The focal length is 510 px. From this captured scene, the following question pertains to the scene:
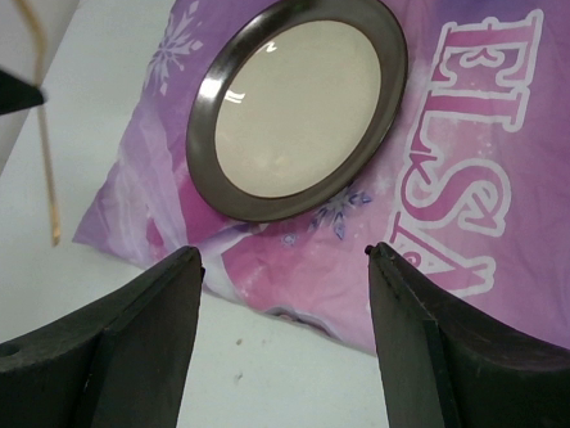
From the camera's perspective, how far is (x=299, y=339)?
1.266ft

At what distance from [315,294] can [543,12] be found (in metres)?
0.26

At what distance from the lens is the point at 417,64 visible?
1.269 ft

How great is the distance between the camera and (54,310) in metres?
0.57

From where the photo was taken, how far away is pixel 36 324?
584mm

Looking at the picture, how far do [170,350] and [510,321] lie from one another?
239 millimetres

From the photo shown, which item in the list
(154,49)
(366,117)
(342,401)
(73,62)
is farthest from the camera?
(73,62)

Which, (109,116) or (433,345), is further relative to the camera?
(109,116)

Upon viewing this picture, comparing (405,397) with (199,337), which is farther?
(199,337)

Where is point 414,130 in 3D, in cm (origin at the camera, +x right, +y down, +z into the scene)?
(9.5, -6.1, 36.7)

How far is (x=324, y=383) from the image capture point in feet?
1.19

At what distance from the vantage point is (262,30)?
482 millimetres

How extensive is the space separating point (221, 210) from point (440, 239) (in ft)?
0.60

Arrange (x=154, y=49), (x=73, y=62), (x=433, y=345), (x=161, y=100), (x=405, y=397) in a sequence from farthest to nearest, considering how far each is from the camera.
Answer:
1. (x=73, y=62)
2. (x=154, y=49)
3. (x=161, y=100)
4. (x=405, y=397)
5. (x=433, y=345)

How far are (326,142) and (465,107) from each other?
112mm

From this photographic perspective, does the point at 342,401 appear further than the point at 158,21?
No

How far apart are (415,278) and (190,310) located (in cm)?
5.9

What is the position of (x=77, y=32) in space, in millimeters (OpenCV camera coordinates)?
(-315, -275, 763)

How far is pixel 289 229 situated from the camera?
40.7 cm

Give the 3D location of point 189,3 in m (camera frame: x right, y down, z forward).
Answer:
(-0.113, -0.248, 0.588)

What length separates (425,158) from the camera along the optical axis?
35.6cm

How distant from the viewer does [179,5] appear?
59.8cm

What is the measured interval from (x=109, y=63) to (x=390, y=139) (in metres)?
0.46
